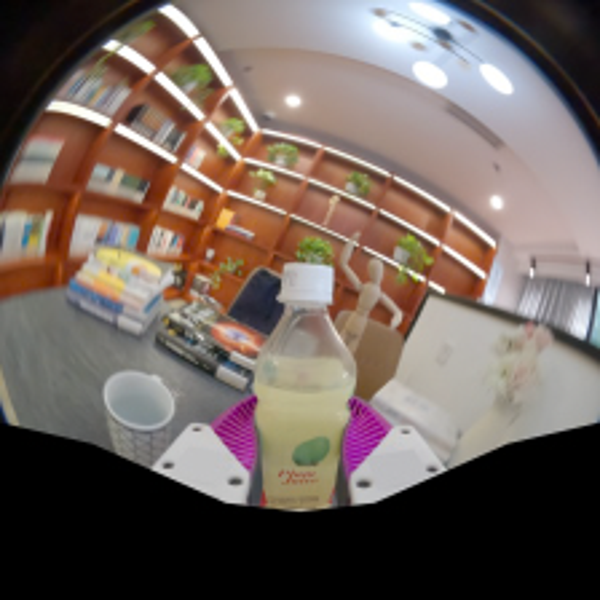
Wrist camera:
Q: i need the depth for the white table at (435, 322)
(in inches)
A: 42.5
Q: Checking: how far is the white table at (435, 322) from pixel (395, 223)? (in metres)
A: 1.570
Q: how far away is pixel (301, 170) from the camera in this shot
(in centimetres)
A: 228.1
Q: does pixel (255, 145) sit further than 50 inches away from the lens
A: Yes
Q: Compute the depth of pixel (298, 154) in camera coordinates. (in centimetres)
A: 225.3
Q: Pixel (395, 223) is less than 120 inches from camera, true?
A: Yes
